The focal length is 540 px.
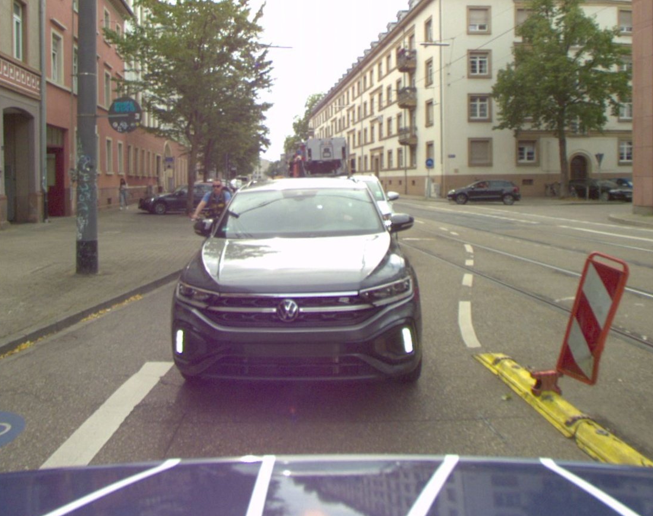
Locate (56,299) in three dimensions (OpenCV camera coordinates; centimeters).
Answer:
(-373, 56, 719)

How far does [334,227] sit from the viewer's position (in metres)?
5.41

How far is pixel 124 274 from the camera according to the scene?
9188mm

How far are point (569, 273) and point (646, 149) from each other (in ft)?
45.7

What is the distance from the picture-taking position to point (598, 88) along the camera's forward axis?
106 feet

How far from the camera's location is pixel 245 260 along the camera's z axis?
4.39m

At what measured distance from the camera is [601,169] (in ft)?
134

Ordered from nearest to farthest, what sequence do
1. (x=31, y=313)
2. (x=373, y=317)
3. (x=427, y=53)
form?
(x=373, y=317)
(x=31, y=313)
(x=427, y=53)

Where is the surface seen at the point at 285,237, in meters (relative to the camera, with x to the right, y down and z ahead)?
(-0.52, -0.25, 6.40)

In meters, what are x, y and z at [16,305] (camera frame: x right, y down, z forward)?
(-4.05, 0.61, 6.77)

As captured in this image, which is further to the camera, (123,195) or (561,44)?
(561,44)

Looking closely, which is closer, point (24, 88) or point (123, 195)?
point (24, 88)

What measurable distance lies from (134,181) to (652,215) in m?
26.3

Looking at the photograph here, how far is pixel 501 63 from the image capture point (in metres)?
38.8

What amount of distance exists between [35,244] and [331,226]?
406 inches

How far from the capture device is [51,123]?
1804cm

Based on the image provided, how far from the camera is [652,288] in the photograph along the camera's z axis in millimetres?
8426

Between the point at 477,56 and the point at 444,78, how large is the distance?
9.57 feet

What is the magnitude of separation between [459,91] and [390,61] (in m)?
16.5

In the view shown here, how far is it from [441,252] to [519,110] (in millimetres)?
25568

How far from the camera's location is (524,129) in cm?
3977

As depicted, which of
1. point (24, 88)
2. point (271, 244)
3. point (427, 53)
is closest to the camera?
point (271, 244)

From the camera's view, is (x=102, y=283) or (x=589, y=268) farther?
(x=589, y=268)
